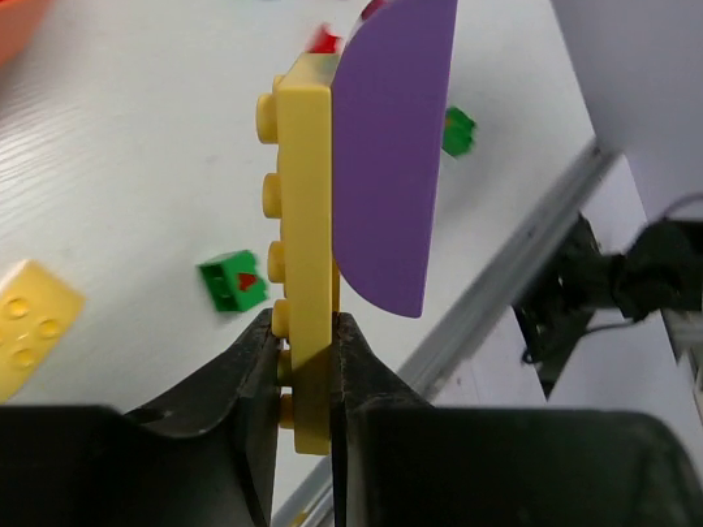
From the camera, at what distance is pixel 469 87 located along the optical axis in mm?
509

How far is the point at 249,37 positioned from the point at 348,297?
0.630 feet

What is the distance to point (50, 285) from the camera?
0.235 m

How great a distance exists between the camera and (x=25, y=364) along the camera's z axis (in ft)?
0.721

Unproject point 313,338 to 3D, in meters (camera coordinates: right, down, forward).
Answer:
(-0.009, 0.017, 0.115)

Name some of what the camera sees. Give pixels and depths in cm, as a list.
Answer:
- purple curved plastic brick (395, 142): 9.3 cm
- flat yellow plastic plate (307, 207): 9.8 cm

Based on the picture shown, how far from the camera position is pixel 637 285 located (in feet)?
1.631

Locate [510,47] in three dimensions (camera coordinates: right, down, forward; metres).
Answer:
(0.176, -0.240, 0.573)

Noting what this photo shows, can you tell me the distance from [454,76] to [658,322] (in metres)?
0.555

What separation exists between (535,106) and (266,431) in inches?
23.25

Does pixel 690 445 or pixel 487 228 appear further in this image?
pixel 690 445

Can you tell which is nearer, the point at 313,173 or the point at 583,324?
the point at 313,173

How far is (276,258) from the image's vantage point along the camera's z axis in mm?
111

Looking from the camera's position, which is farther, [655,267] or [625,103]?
[625,103]

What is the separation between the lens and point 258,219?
33.1 centimetres

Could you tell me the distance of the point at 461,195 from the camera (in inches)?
19.13

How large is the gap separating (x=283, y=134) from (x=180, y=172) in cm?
22.7

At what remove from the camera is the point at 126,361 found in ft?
0.878
